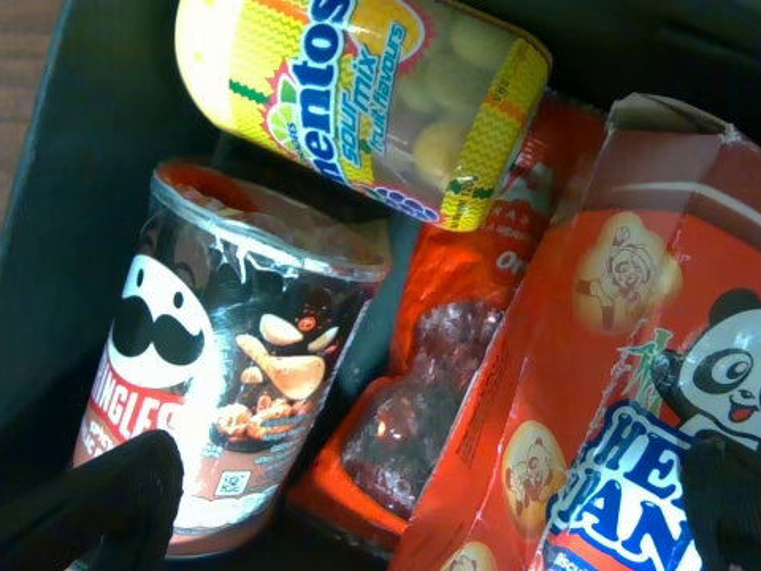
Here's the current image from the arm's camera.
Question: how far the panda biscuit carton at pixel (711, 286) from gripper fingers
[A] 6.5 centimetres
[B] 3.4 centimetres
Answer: [A]

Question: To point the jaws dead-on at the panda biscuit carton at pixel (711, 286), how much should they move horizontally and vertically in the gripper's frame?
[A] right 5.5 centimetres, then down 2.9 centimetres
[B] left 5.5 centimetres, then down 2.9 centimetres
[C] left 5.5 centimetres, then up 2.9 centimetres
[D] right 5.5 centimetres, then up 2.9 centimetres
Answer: [D]

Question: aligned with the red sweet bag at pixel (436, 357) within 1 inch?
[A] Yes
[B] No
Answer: [A]

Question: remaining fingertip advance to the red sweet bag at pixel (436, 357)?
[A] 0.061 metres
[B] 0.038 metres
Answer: [A]

